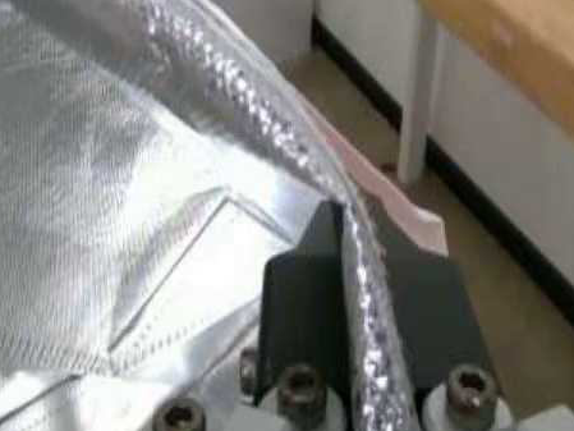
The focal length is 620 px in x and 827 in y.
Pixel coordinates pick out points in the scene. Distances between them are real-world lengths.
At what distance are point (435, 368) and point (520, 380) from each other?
3.383 feet

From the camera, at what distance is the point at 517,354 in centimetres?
107.5

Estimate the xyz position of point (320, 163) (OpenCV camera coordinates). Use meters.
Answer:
(0.007, -0.008, 0.132)

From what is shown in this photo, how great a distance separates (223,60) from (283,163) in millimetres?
21

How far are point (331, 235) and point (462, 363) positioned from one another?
0.035 meters

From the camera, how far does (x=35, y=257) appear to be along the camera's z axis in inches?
7.57

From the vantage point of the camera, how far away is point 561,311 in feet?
3.723

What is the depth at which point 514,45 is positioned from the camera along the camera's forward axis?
25.0cm

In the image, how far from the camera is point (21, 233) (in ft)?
0.628

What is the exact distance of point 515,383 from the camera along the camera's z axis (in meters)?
1.040

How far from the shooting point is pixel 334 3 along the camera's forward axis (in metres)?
1.560

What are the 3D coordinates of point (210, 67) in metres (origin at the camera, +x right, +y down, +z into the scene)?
(-0.017, -0.024, 0.136)

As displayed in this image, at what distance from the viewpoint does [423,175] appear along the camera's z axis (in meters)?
1.364

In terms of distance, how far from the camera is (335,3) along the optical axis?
5.119ft

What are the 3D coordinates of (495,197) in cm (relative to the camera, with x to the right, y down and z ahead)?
(41.7, -2.7, 123.5)
